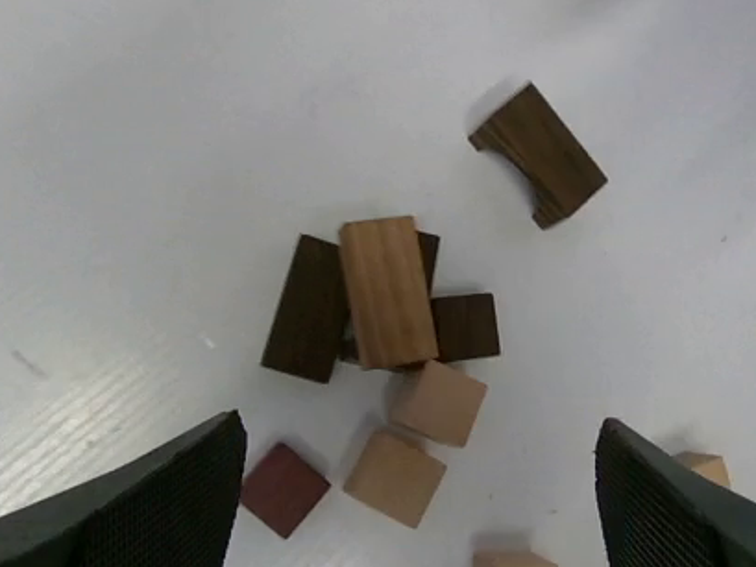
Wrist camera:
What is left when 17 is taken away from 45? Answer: Twenty-eight
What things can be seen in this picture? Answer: Assorted blocks, a pale surface, two dark gripper fingers
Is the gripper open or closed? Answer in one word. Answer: Open
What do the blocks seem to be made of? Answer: Wood
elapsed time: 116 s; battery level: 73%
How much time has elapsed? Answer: The elapsed time is 116 seconds.
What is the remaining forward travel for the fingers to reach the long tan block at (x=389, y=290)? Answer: 4.7 in
